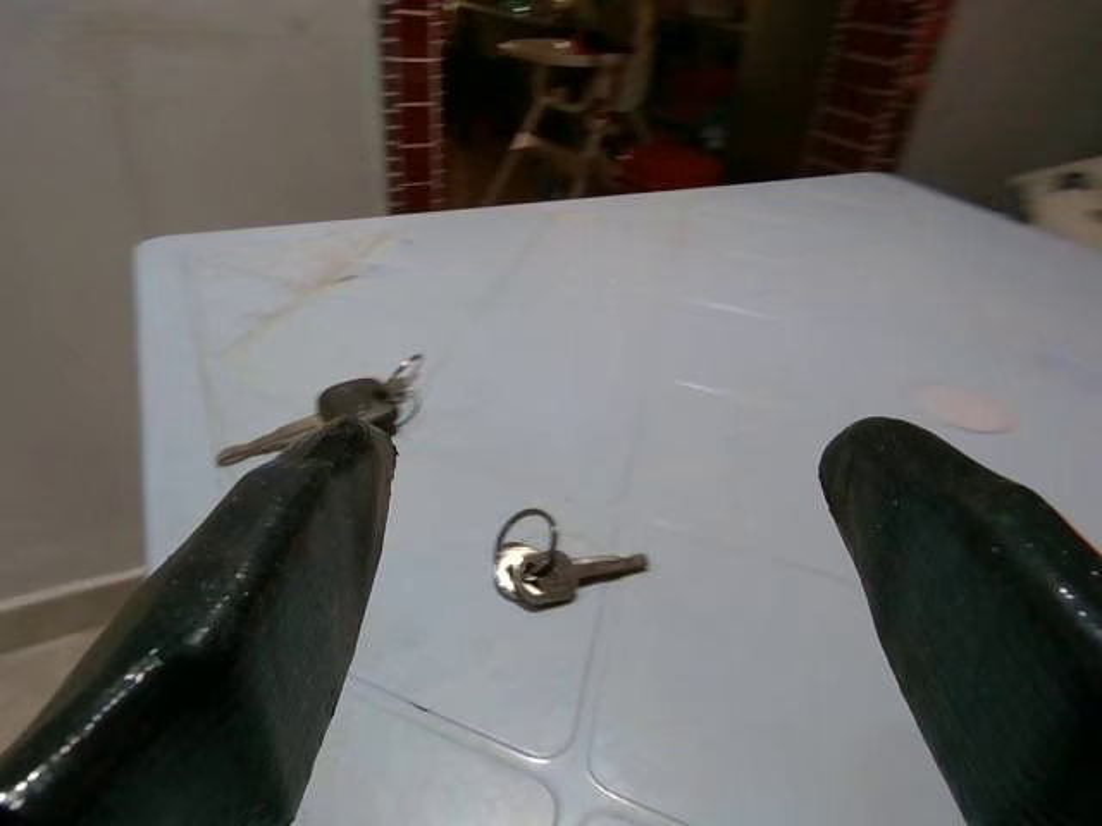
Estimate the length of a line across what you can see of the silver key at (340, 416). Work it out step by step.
Physical size ≈ 9.1 cm
Endpoints: (218, 462), (411, 390)
Size in the image = sqrt((411 - 218)^2 + (462 - 390)^2) = 206 px
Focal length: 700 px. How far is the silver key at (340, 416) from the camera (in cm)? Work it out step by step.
Depth = focal length * physical size / size in the image = 700 * 9.1 / 206 = 30.9 cm
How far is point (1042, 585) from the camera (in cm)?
6.3
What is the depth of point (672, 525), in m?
0.273
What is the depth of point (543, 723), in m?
0.200
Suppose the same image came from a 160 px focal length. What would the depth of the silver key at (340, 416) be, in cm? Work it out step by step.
Depth = focal length * physical size / size in the image = 160 * 9.1 / 206 = 7.1 cm
